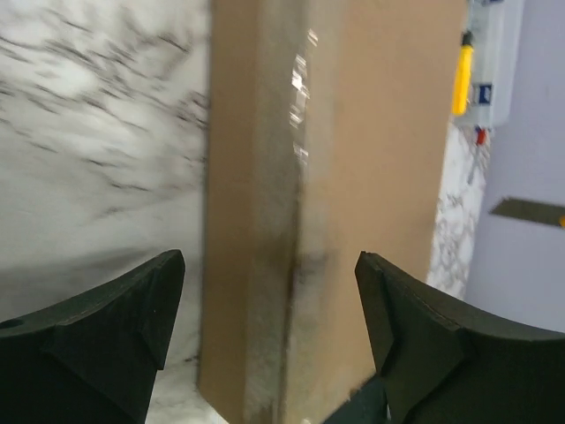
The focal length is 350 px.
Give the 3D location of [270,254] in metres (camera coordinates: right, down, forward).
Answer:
(-0.006, 0.016, 0.145)

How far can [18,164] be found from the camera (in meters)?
0.116

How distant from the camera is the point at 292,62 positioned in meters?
0.130

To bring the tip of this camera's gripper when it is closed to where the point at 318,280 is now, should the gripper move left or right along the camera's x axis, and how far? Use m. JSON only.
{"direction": "right", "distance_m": 0.021}

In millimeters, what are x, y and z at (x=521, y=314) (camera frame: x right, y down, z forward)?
(467, 195, 677)

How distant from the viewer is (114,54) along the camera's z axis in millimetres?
134

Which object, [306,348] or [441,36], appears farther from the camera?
[441,36]

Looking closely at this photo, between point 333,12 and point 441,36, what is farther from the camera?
point 441,36

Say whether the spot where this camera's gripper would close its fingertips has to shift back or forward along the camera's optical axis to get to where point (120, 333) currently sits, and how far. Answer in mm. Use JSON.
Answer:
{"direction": "back", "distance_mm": 58}

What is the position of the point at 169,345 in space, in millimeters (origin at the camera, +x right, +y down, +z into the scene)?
(-59, 66, 176)

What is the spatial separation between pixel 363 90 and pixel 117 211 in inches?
4.77

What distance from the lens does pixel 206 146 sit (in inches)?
6.82

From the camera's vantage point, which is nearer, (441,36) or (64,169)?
(64,169)

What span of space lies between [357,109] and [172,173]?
3.55 inches

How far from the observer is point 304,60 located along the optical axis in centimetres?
12.7

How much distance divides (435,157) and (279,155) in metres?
0.152

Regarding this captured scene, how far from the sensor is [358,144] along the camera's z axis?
0.163 metres

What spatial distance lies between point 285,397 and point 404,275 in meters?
0.082

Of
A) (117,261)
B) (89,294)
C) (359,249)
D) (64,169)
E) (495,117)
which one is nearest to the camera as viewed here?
(89,294)

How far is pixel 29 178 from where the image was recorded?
0.119m

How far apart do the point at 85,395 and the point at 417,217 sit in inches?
8.29

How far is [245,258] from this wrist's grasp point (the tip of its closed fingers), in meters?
0.013

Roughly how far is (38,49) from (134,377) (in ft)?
0.366

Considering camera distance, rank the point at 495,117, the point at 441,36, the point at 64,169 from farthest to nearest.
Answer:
the point at 495,117, the point at 441,36, the point at 64,169

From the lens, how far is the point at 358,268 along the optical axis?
0.151 m

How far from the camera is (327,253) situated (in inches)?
6.19

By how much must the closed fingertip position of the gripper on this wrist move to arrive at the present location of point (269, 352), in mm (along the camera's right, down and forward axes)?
(0, 41, 2)
